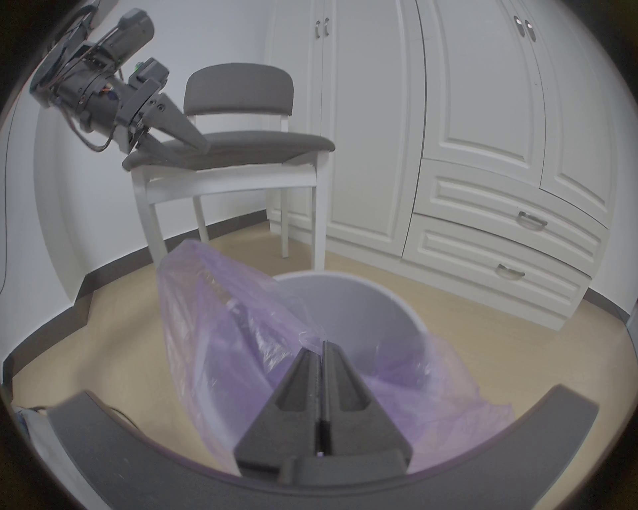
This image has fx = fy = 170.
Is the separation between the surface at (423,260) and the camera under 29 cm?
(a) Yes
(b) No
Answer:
b
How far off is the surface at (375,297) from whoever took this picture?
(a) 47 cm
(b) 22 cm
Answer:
b
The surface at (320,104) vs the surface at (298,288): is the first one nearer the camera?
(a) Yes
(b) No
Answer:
b
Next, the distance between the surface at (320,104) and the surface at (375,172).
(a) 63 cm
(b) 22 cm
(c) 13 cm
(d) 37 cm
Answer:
d
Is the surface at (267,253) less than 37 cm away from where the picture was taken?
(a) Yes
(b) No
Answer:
b
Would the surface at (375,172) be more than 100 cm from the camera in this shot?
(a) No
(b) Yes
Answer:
a
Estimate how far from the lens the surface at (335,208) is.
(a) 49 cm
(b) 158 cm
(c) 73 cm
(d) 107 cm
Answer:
c
